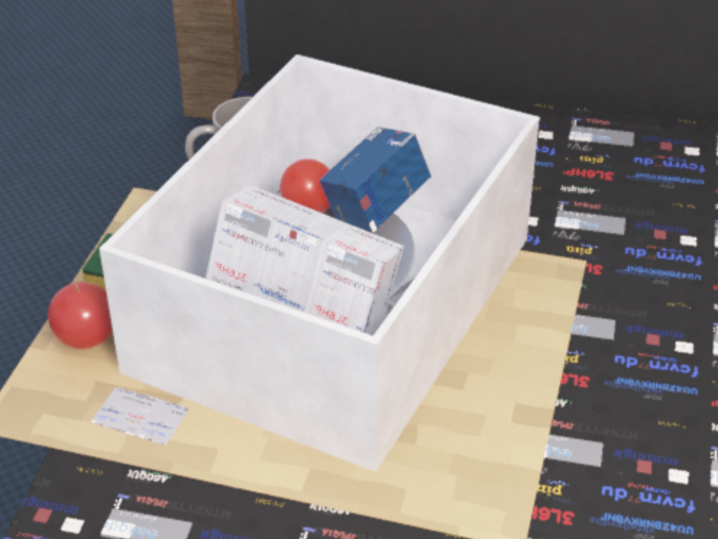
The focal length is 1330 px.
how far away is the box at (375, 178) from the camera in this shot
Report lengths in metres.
1.38
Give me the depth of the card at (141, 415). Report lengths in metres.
1.34
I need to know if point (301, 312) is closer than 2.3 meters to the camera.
Yes
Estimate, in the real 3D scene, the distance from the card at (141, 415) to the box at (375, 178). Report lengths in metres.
0.34
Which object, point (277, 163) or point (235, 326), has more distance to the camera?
point (277, 163)
